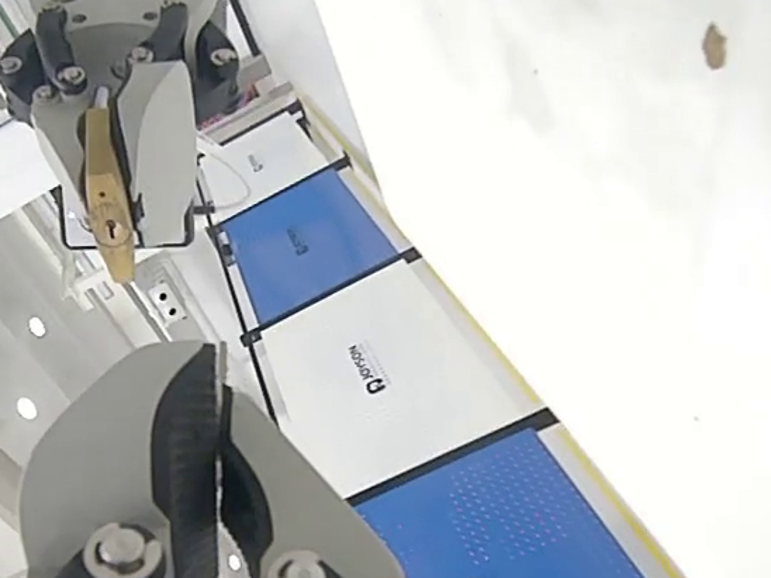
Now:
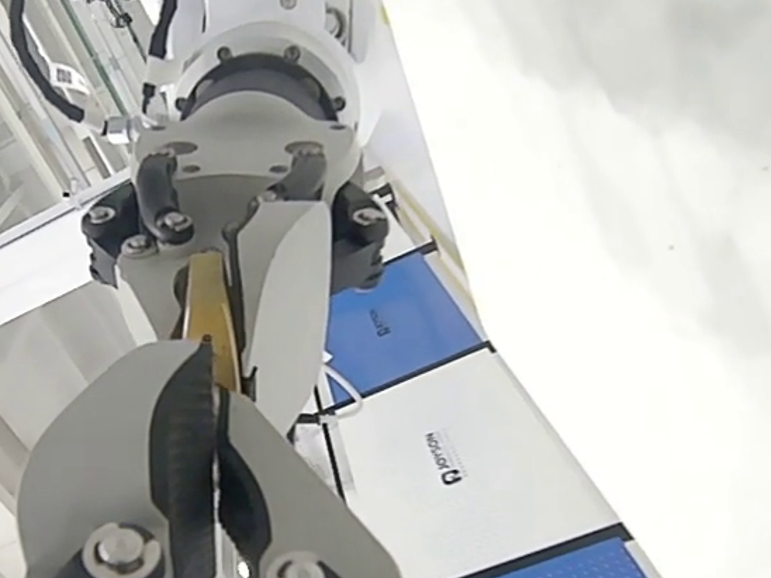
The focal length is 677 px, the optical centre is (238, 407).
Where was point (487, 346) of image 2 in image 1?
[403, 257]
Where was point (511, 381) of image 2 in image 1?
[428, 288]
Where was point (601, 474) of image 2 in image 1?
[501, 330]
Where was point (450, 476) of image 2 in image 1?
[375, 384]
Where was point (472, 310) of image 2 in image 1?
[386, 222]
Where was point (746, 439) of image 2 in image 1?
[614, 245]
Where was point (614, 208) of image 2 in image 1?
[490, 44]
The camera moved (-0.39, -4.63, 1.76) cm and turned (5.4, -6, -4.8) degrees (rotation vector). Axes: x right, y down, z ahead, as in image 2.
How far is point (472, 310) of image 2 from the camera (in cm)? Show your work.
In image 1: (386, 222)
Lens distortion: small
Without the rotation = (386, 222) rotated by (-5.4, 6, 4.8) degrees = (471, 301)
Parallax in y = 301 - 310 = -9 px, too small to triangulate
Depth by eye: about 396.9 cm
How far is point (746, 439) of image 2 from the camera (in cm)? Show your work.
In image 1: (614, 245)
Lens distortion: too large to triangulate
Depth by eye: about 29.2 cm
